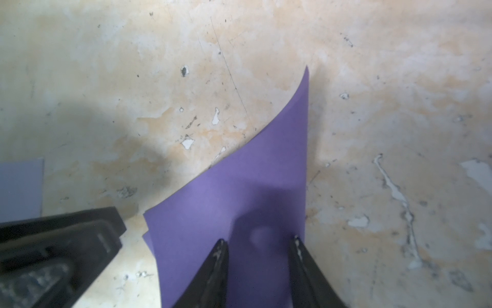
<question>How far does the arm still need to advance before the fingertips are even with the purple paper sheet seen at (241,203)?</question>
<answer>14 mm</answer>
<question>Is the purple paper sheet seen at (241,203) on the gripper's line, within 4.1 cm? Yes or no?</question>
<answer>Yes</answer>
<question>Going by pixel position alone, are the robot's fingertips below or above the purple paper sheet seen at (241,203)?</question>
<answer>Below</answer>
